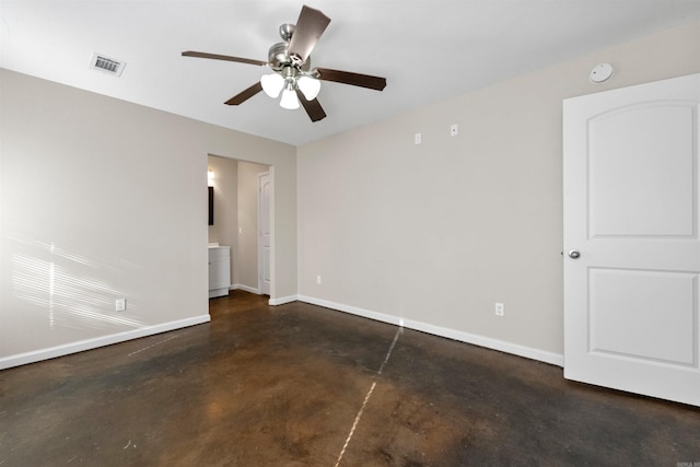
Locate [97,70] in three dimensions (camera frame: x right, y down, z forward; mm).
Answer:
(-2105, -1361, 2471)

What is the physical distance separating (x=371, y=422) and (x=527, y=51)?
2853 mm

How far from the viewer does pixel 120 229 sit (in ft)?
9.94

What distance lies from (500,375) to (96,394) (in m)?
2.96

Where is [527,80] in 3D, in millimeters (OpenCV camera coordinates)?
(1553, -1338, 2586)

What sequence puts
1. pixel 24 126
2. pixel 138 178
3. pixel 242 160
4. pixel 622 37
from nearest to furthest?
pixel 622 37
pixel 24 126
pixel 138 178
pixel 242 160

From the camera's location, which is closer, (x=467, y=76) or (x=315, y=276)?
(x=467, y=76)

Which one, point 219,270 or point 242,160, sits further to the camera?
point 219,270

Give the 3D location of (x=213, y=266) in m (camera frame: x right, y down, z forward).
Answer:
(-2.30, 0.55, 5.00)

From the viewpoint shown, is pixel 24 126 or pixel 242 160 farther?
pixel 242 160

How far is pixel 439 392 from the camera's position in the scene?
209 cm

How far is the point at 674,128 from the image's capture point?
75.2 inches

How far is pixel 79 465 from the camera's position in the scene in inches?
57.2

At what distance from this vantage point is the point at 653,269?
197cm

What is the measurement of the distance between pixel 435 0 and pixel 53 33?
2.55 m

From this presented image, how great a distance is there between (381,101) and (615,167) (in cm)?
206

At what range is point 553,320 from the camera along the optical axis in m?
2.49

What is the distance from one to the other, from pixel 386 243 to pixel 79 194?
316cm

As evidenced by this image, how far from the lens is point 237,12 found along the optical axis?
5.97 ft

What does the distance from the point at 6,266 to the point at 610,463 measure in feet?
14.2

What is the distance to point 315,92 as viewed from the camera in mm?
1938

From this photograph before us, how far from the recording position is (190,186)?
139 inches

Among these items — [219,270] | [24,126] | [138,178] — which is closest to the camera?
[24,126]
